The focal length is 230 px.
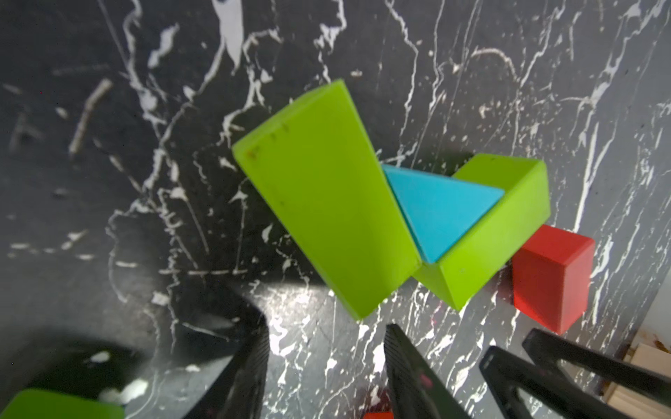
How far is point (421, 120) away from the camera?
0.310 feet

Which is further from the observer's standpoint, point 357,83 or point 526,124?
point 526,124

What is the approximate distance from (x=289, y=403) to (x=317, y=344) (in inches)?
1.18

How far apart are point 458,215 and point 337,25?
0.224 feet

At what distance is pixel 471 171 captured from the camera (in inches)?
4.02

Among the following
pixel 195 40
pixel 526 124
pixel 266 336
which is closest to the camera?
pixel 195 40

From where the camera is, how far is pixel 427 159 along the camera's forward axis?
0.330ft

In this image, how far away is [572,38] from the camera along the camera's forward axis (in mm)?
116

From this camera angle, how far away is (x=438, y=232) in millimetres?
75

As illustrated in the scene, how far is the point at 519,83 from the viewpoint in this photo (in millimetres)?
110

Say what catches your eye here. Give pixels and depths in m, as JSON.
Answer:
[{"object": "teal triangle", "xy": [438, 214], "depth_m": 0.074}]

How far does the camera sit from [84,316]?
68mm

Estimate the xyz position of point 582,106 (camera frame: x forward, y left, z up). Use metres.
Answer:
(0.134, -0.145, 0.053)

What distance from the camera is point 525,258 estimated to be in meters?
0.136

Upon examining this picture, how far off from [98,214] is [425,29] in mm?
117

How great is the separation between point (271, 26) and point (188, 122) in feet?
0.114

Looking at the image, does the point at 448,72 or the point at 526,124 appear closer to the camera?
the point at 448,72

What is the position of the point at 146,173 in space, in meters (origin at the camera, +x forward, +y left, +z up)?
(0.064, 0.050, 0.008)
